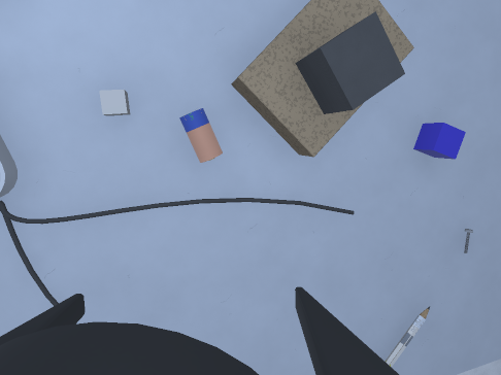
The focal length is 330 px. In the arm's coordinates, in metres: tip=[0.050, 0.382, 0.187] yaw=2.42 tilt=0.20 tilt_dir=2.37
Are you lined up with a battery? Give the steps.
Battery: at (201, 135)
Spot straight below the gripper: (180, 192)
Error right in the image ~ 0.024 m
Error up in the image ~ 0.059 m
Image right, in the arm's axes = (cos(yaw), sin(yaw)) = (cos(2.42), sin(2.42)) = (-0.751, 0.661)
Image up, in the arm's axes = (-sin(yaw), cos(yaw)) = (-0.661, -0.751)
Move = error right * image right + error up * image up = 0.024 * (-0.751, 0.661) + 0.059 * (-0.661, -0.751) = (-0.057, -0.028) m
Target = tip + move = (0.050, 0.382) + (-0.057, -0.028) = (-0.007, 0.354) m
Length of the move = sqrt((-0.057)**2 + (-0.028)**2) = 0.064 m
Lined up (within 0.02 m)? 0.064 >= 0.02, so no
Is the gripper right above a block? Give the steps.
Block: at (352, 67)
Spot straight below the gripper: (180, 192)
Error right in the image ~ 0.143 m
Error up in the image ~ 0.113 m
Image right, in the arm's axes = (cos(yaw), sin(yaw)) = (cos(2.42), sin(2.42)) = (-0.751, 0.661)
Image up, in the arm's axes = (-sin(yaw), cos(yaw)) = (-0.661, -0.751)
Move = error right * image right + error up * image up = 0.143 * (-0.751, 0.661) + 0.113 * (-0.661, -0.751) = (-0.182, 0.010) m
Target = tip + move = (0.050, 0.382) + (-0.182, 0.010) = (-0.132, 0.392) m
Length of the move = sqrt((-0.182)**2 + 0.010**2) = 0.182 m
Lined up (within 0.02 m)? 0.182 >= 0.02, so no
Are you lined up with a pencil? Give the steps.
Pencil: at (406, 338)
Spot straight below the gripper: (180, 192)
Error right in the image ~ 0.284 m
Error up in the image ~ -0.214 m
Image right, in the arm's axes = (cos(yaw), sin(yaw)) = (cos(2.42), sin(2.42)) = (-0.751, 0.661)
Image up, in the arm's axes = (-sin(yaw), cos(yaw)) = (-0.661, -0.751)
Move = error right * image right + error up * image up = 0.284 * (-0.751, 0.661) + (-0.214) * (-0.661, -0.751) = (-0.072, 0.348) m
Target = tip + move = (0.050, 0.382) + (-0.072, 0.348) = (-0.022, 0.730) m
Length of the move = sqrt((-0.072)**2 + 0.348**2) = 0.355 m
Lined up (within 0.02 m)? 0.355 >= 0.02, so no
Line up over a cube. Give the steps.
Cube: at (114, 102)
Spot straight below the gripper: (180, 192)
Error right in the image ~ -0.056 m
Error up in the image ~ 0.092 m
Image right, in the arm's axes = (cos(yaw), sin(yaw)) = (cos(2.42), sin(2.42)) = (-0.751, 0.661)
Image up, in the arm's axes = (-sin(yaw), cos(yaw)) = (-0.661, -0.751)
Move = error right * image right + error up * image up = -0.056 * (-0.751, 0.661) + 0.092 * (-0.661, -0.751) = (-0.019, -0.106) m
Target = tip + move = (0.050, 0.382) + (-0.019, -0.106) = (0.031, 0.276) m
Length of the move = sqrt((-0.019)**2 + (-0.106)**2) = 0.108 m
Lined up before moving (within 0.02 m)? 0.108 >= 0.02, so no
